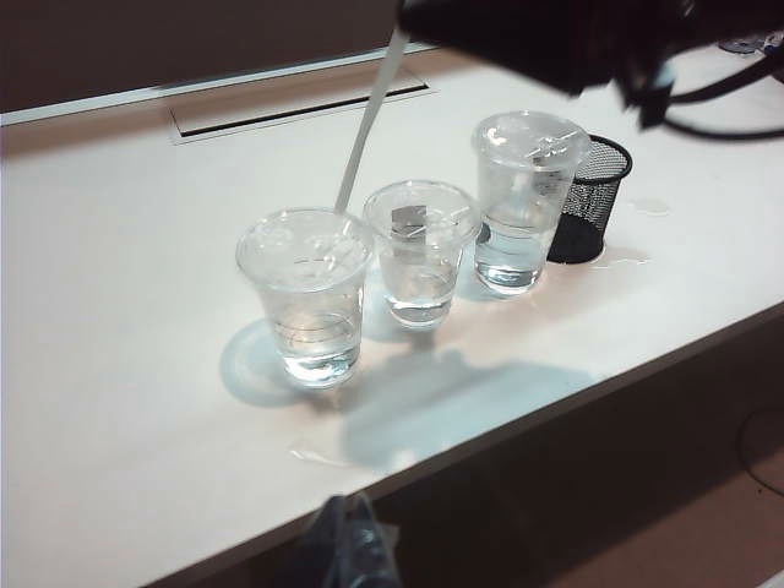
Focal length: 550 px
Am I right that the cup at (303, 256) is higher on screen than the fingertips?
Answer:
Yes.
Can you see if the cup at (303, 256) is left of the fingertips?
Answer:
yes
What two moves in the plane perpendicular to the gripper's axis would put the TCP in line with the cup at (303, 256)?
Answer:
Left by 62 millimeters and down by 83 millimeters.
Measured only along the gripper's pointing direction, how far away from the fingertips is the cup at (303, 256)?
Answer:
Roughly 283 millimeters.
